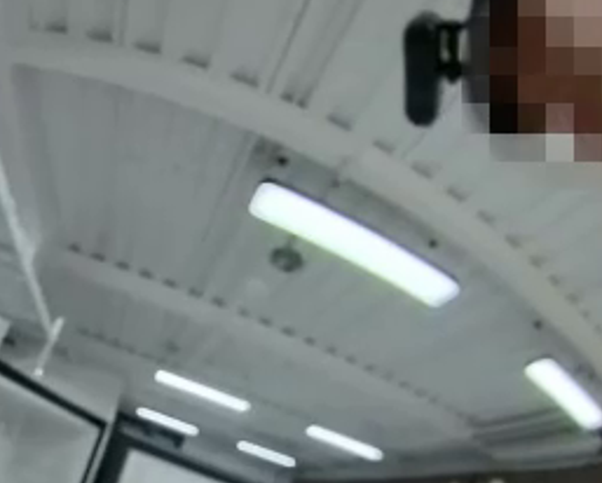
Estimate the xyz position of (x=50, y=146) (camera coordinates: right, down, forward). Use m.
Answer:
(-1.494, -0.731, 1.974)

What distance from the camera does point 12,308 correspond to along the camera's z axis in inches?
59.30

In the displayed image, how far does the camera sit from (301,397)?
4.305m

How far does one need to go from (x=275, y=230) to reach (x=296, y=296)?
0.712 m

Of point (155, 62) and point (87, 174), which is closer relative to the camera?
point (155, 62)

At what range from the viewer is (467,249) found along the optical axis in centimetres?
205.8

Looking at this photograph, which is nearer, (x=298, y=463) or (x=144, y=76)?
(x=144, y=76)

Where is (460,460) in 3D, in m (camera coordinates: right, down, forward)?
(2.370, 2.655, 4.382)

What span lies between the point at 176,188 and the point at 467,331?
2399 mm

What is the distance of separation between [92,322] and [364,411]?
3570 mm

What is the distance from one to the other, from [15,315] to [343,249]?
1877mm

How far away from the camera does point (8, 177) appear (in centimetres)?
176.3

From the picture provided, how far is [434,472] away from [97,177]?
17.753 ft

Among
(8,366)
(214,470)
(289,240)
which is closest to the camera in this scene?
(8,366)

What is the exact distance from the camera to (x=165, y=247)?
264.6 centimetres

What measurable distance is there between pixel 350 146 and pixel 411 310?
1.494 metres

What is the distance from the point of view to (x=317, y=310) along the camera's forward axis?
118.77 inches

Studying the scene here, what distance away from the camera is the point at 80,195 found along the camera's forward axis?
2.295 m

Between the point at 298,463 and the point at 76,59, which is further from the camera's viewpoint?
the point at 298,463

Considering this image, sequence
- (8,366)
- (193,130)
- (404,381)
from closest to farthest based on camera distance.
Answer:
(8,366) → (193,130) → (404,381)

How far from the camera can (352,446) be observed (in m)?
4.634

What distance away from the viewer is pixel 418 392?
3.792 meters

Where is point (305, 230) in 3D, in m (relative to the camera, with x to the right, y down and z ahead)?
(0.023, -0.051, 1.869)
